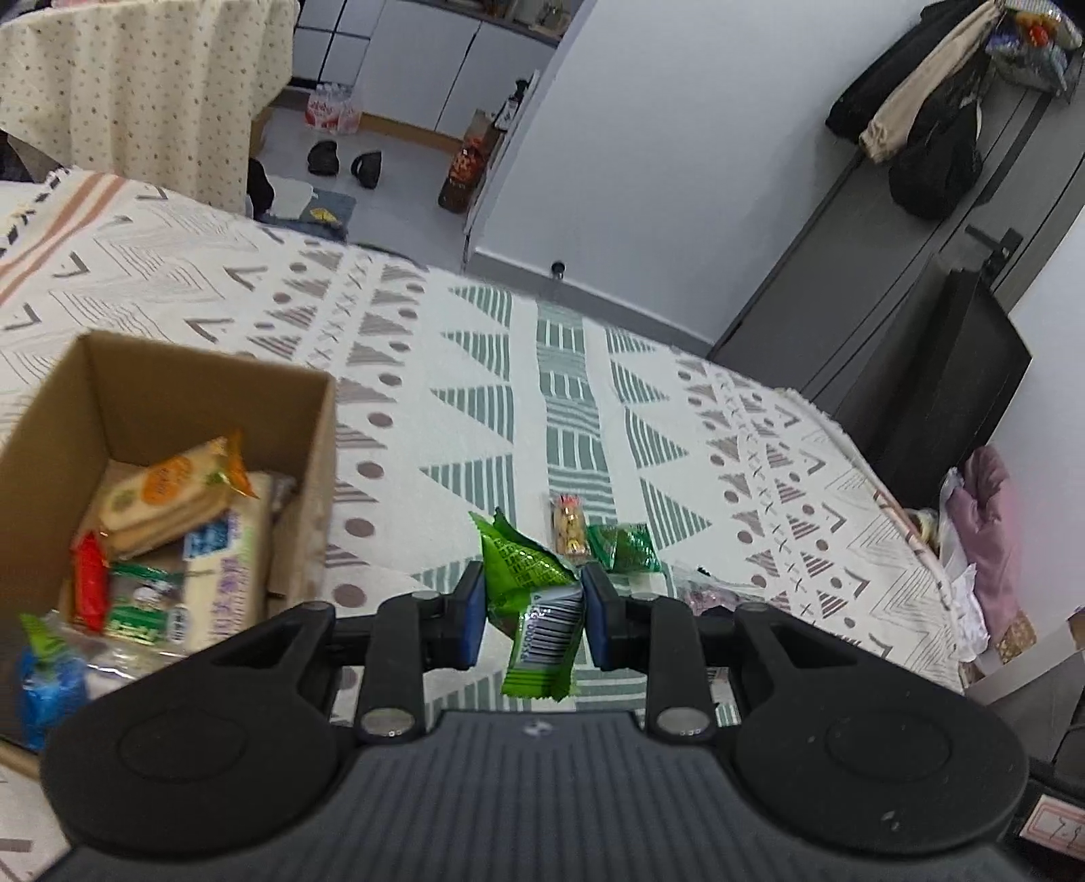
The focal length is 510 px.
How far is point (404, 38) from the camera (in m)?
1.74
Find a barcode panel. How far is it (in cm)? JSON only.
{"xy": [550, 629], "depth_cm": 12.8}
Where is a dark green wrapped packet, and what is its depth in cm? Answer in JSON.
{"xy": [624, 546], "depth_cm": 33.4}
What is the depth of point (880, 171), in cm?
106.0
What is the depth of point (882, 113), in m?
0.84
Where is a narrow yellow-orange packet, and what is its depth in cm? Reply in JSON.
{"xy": [569, 530], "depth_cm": 34.7}
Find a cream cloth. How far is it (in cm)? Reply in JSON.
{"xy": [474, 379], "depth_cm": 43.4}
